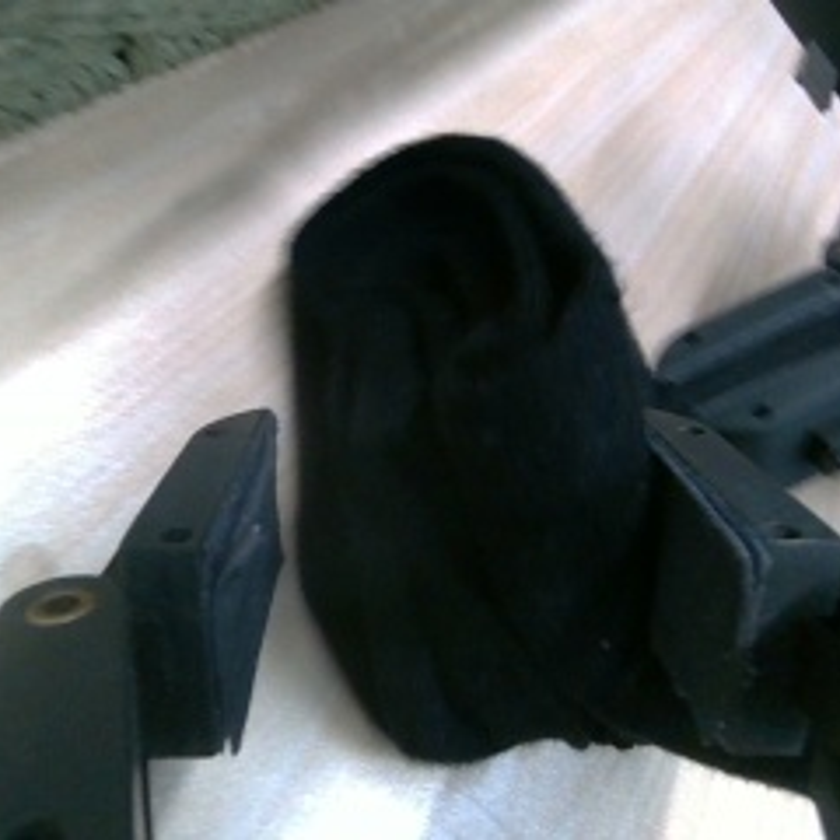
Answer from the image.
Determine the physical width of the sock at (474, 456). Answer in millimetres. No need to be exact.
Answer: Edge to edge, the sock at (474, 456) spans 45 millimetres.
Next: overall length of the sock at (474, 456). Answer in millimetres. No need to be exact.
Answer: Measured along its longest side, the sock at (474, 456) is about 85 millimetres.
